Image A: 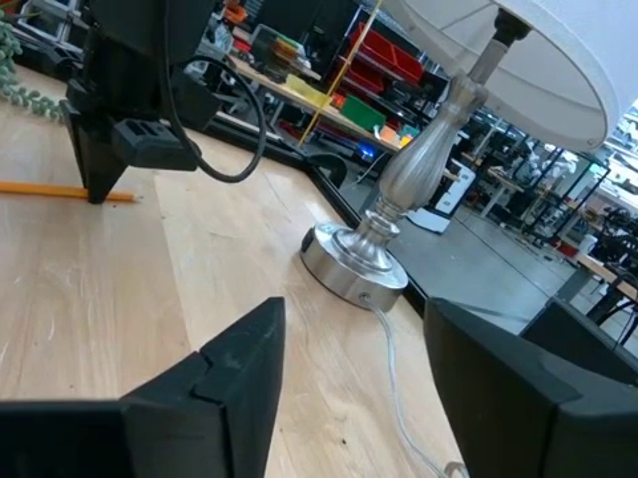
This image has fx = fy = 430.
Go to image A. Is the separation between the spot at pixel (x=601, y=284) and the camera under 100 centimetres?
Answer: no
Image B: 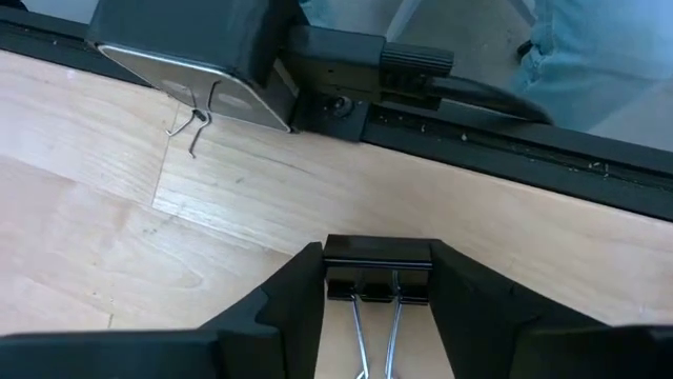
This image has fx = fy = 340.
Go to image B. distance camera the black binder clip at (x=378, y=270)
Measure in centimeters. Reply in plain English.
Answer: The distance between the camera and the black binder clip at (x=378, y=270) comes out to 9.7 centimetres.
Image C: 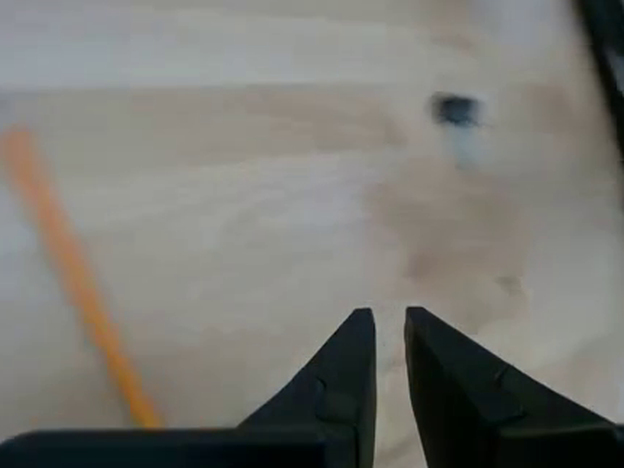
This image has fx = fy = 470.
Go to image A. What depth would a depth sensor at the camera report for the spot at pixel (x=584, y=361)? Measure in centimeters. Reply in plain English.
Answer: The camera sees the spot at pixel (x=584, y=361) at a depth of 211.7 centimetres.
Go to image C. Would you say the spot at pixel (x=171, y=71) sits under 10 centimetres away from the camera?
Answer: no
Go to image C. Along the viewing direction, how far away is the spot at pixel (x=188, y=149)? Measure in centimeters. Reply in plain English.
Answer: From the lens, the spot at pixel (x=188, y=149) is about 26.2 centimetres away.
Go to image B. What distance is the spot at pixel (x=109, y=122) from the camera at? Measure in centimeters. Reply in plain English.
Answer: Looking through the camera, the spot at pixel (x=109, y=122) is about 13.3 centimetres away.
